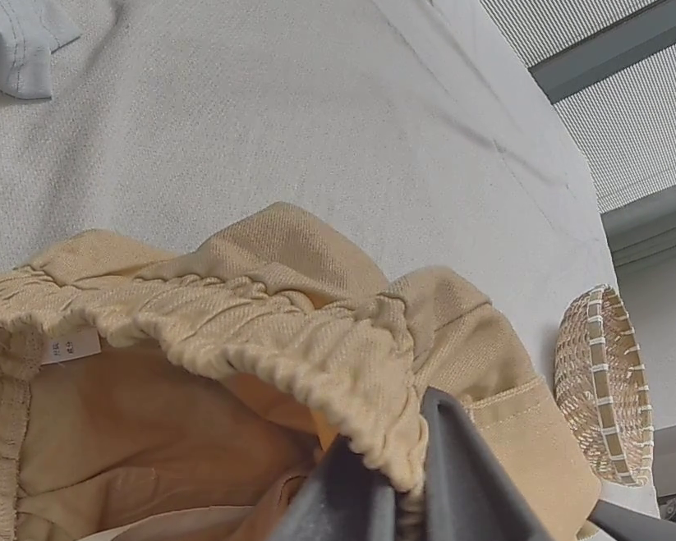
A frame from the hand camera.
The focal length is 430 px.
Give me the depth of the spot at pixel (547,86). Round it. 118 cm
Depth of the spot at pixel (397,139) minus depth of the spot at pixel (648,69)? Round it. -64 cm
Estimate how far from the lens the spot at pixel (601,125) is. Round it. 125 cm
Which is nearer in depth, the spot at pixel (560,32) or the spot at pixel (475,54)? the spot at pixel (475,54)
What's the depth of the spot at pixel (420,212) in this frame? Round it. 39 cm
